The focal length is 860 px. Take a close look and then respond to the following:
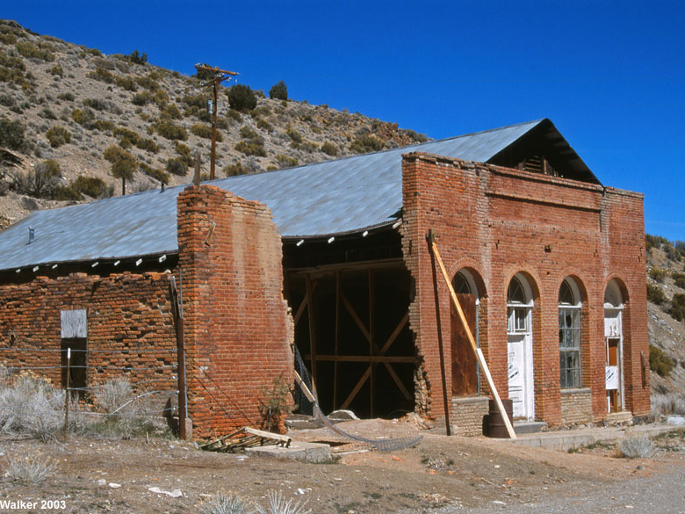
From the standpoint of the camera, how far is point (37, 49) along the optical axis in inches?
2337

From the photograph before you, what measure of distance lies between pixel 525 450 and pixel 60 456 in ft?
27.6

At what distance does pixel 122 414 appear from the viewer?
13900mm

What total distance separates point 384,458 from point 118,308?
217 inches

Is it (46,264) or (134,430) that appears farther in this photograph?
(46,264)

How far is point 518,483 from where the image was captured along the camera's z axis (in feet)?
43.0

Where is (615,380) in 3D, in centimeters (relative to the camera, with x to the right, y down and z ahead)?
(705, 318, 2239)

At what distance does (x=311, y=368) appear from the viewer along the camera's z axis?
20.3 meters

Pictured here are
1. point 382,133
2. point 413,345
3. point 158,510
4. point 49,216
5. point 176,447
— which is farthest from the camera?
point 382,133

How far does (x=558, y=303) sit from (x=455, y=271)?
12.6 ft

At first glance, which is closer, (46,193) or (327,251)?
(327,251)

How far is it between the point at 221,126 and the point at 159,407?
150 feet

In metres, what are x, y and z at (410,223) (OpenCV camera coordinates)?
(1.35, -0.66, 17.15)

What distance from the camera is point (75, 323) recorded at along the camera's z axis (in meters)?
16.4

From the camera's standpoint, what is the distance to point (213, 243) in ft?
46.6

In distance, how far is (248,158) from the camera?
177 feet

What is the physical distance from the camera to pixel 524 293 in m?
19.9

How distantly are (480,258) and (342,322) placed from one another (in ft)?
13.6

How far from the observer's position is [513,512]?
10.6 metres

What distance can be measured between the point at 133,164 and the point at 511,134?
29.3 metres

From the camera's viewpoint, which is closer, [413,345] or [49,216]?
[413,345]

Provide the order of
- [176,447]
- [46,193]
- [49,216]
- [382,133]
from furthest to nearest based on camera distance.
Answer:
[382,133] → [46,193] → [49,216] → [176,447]

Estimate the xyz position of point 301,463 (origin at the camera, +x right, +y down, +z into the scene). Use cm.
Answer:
(-59, 296, 1234)
